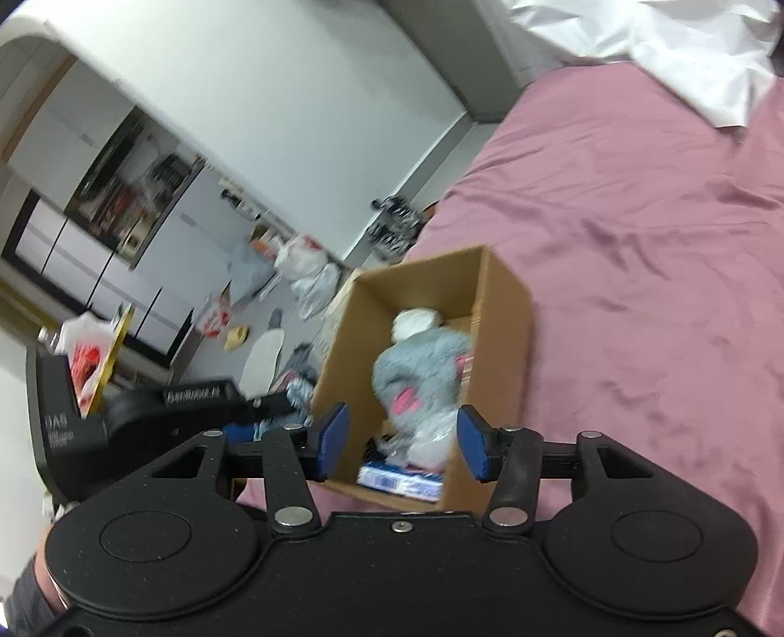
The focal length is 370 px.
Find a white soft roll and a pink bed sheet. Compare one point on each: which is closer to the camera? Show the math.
White soft roll: pixel (412, 321), depth ≈ 36.6 cm
Pink bed sheet: pixel (638, 220), depth ≈ 27.7 cm
Comparison: 27.7 < 36.6
Answer: pink bed sheet
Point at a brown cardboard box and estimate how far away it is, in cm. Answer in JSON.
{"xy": [494, 375], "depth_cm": 24.4}
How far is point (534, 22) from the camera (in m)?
0.43
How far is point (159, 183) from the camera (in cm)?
193.8
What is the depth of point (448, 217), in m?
0.47
